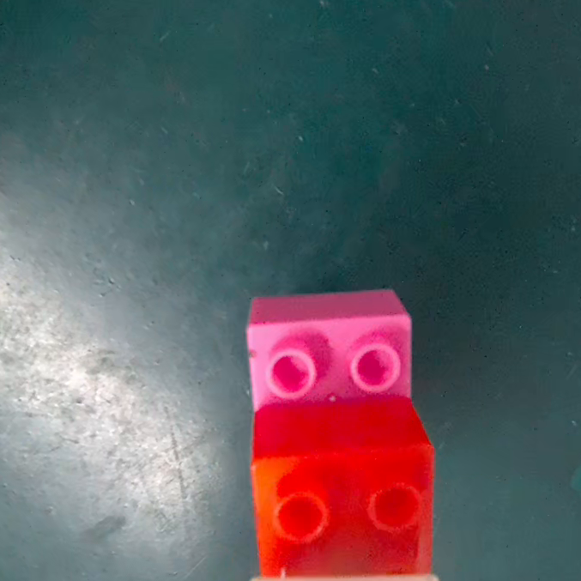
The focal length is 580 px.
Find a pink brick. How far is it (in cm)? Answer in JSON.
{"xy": [326, 341], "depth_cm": 11.4}
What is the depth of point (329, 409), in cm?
11.3
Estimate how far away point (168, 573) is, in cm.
24.6
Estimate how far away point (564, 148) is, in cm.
20.2
